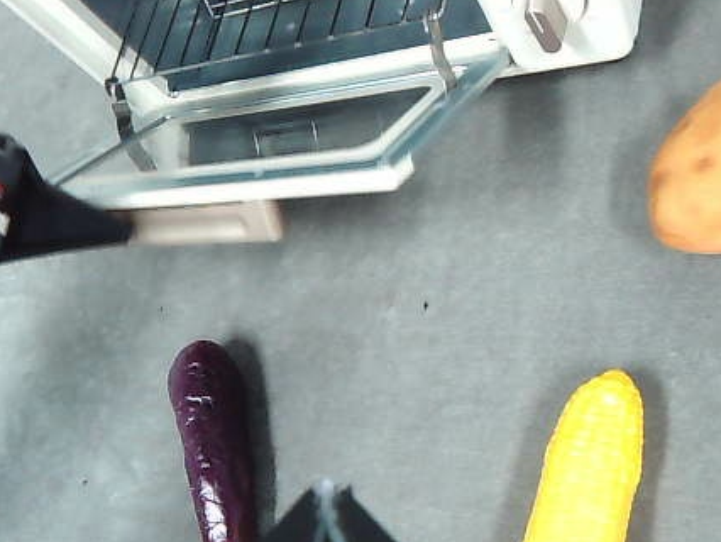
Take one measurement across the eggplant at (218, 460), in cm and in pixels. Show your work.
True span ~ 4.0 cm
Edge pixels: (185, 466), (252, 454)
Apparent span = sqrt((252 - 185)**2 + (466 - 454)**2) = 68 px
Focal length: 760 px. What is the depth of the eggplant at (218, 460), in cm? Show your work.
Depth = focal length * true span / apparent span = 760 * 4.0 / 68 = 44.7 cm
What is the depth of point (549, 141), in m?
0.449
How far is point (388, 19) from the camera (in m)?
0.482
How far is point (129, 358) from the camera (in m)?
0.564
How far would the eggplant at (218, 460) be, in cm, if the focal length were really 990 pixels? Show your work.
Depth = focal length * true span / apparent span = 990 * 4.0 / 68 = 58.2 cm
